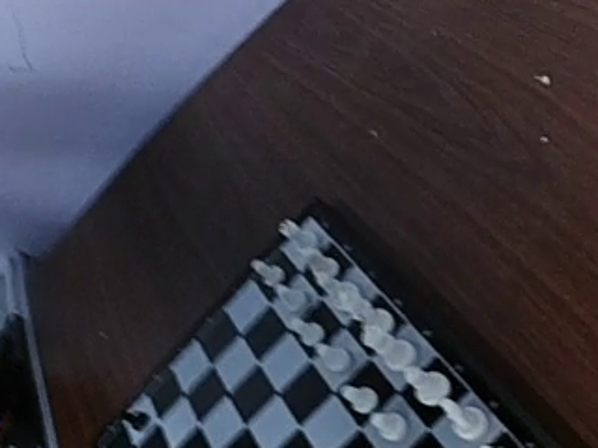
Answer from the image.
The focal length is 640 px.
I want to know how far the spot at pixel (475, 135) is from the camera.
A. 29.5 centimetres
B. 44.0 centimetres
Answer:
B
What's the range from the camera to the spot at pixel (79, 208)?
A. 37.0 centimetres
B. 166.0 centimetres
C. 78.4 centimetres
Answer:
C
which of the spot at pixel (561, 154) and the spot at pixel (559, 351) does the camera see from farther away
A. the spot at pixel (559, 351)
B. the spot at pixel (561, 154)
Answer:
B
